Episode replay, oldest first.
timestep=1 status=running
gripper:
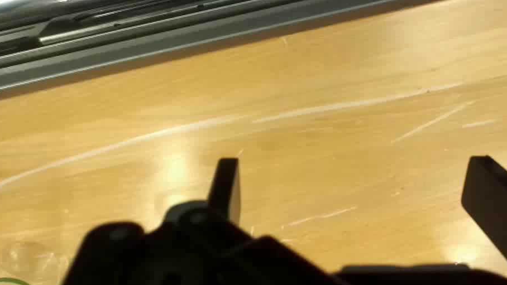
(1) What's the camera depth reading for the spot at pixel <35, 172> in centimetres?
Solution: 33.5 centimetres.
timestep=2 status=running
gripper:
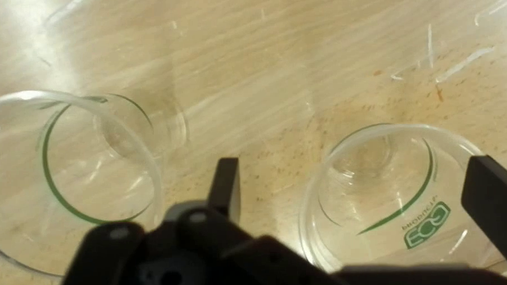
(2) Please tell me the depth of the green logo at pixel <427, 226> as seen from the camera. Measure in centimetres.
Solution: 30.8 centimetres.
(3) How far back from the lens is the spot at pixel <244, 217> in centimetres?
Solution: 32.1 centimetres.
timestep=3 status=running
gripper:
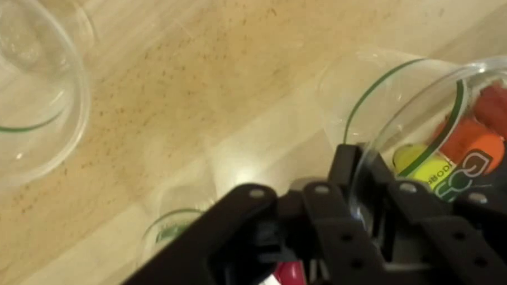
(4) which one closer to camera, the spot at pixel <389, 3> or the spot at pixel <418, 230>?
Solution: The spot at pixel <418, 230>.
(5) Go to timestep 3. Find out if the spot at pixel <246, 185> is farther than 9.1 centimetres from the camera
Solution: Yes.
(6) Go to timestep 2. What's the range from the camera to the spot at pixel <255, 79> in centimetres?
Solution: 29.0 centimetres.
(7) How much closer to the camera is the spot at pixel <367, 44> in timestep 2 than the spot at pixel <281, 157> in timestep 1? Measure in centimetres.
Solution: 6.8 centimetres.
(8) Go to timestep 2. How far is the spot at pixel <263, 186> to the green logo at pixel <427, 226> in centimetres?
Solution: 13.3 centimetres.
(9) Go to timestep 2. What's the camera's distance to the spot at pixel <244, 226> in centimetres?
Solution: 32.4 centimetres.
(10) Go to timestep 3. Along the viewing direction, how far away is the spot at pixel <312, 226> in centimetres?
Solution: 10.2 centimetres.
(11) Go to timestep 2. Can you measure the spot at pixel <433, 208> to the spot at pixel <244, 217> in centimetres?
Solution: 14.6 centimetres.
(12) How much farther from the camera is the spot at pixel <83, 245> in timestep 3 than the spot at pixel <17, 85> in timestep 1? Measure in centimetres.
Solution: 5.8 centimetres.
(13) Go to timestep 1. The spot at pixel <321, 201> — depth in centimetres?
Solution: 37.6 centimetres.
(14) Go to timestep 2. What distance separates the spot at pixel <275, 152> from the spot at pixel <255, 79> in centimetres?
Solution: 5.5 centimetres.
